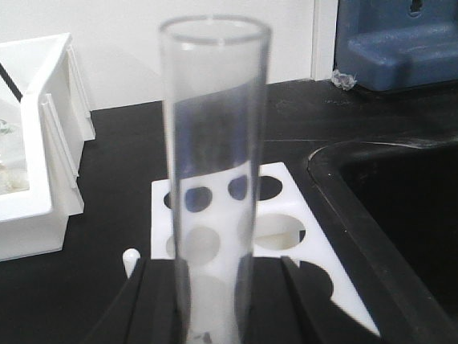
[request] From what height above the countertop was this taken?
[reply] About 0.208 m.
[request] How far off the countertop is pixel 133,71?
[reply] About 0.043 m.
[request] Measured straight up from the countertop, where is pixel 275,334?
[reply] About 0.136 m.
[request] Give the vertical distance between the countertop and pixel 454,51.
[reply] About 0.047 m.
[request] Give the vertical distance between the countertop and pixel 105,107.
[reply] About 0.000 m.
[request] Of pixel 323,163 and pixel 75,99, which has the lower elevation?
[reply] Pixel 323,163.
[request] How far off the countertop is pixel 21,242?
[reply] About 0.018 m.
